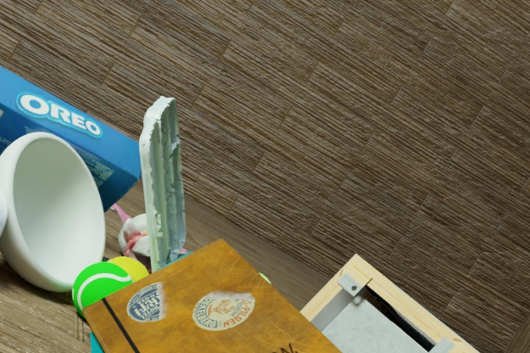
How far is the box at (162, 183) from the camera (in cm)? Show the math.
Endpoints: (155, 101), (168, 264)
True span ≈ 19.9 cm
Span in the image = √((168 - 155)² + (264 - 101)²) = 164 px
Focal length ≈ 780 px
Depth = focal length · true span / span in the image = 780 · 19.9 / 164 = 94.6 cm
